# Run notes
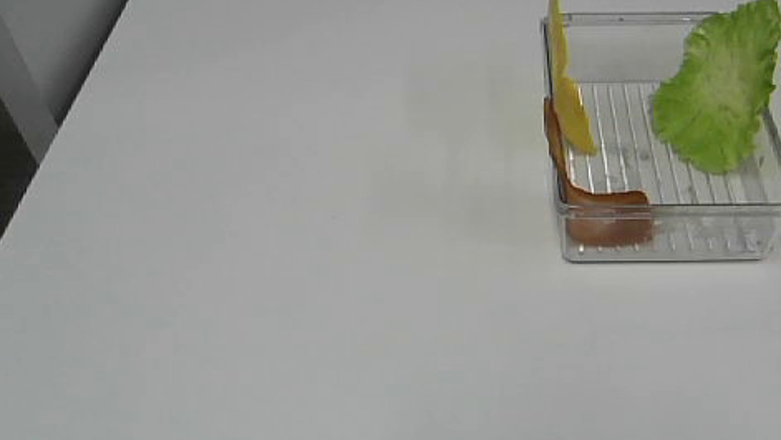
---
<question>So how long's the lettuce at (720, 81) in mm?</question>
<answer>99 mm</answer>
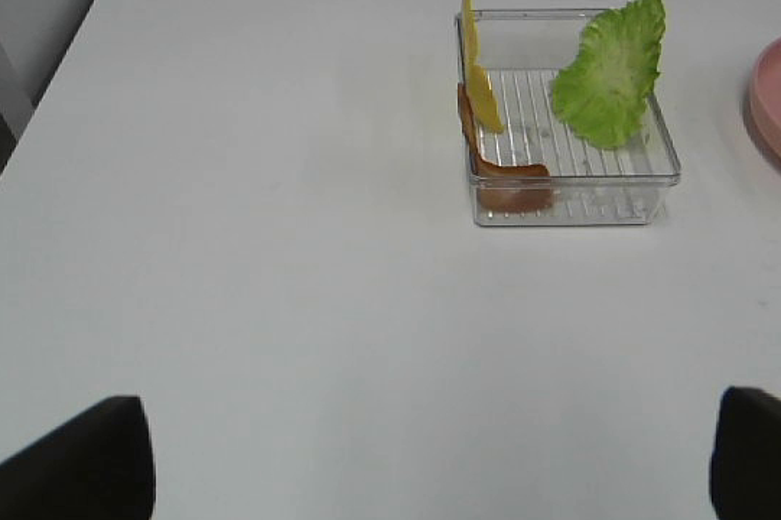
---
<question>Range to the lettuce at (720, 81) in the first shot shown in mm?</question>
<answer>510 mm</answer>
